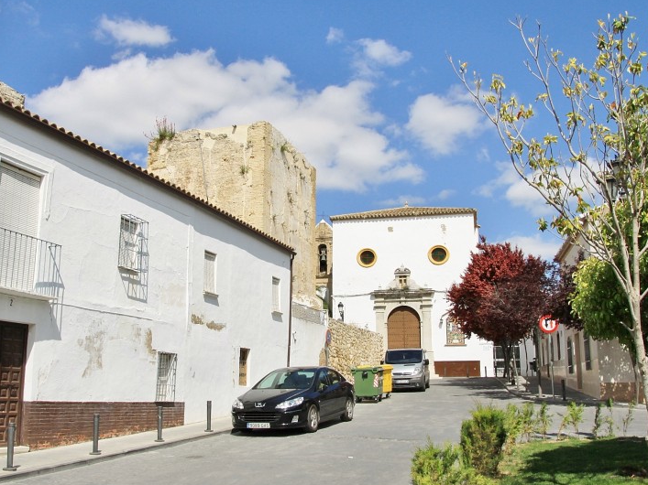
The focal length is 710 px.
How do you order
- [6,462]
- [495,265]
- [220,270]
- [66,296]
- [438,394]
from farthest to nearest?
[495,265] > [438,394] > [220,270] > [66,296] > [6,462]

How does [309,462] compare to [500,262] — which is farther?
[500,262]

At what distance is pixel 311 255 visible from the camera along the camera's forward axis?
38.8 meters

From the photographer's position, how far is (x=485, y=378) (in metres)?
41.3

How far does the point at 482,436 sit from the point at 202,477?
12.7ft

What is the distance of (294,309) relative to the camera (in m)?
24.7

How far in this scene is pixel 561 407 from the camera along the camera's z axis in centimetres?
2047

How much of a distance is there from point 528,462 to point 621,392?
14.2 m

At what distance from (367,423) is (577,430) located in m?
5.19

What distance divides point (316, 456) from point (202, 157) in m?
23.8

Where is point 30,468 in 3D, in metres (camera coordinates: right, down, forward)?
(-4.17, 3.21, 9.95)

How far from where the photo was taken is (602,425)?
15.4 metres

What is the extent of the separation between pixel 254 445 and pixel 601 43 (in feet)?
31.0

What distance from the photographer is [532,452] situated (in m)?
11.5

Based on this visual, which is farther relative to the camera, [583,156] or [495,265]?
[495,265]

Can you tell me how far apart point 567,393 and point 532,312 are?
378 cm

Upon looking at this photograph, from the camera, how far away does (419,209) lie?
47.3 metres

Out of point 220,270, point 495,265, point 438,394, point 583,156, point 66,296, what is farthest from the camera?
point 495,265

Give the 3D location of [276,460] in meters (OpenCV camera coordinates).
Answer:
(-0.78, 3.53, 11.51)

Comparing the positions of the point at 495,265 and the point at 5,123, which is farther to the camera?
the point at 495,265

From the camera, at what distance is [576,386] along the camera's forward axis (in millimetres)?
31045

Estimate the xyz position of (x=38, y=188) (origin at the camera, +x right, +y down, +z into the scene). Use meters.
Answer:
(-5.14, -0.96, 12.48)

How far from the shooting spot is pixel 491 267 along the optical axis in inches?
1289
